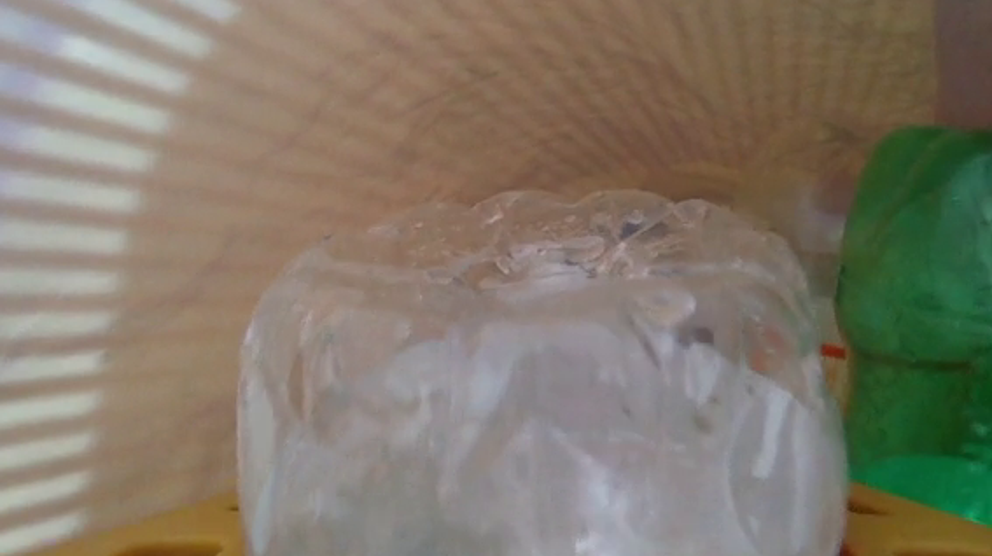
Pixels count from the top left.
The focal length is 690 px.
Question: aim check on the green bottle, tolerance 0.05 metres
Write 1 for yes and 0 for no.
Answer: 0

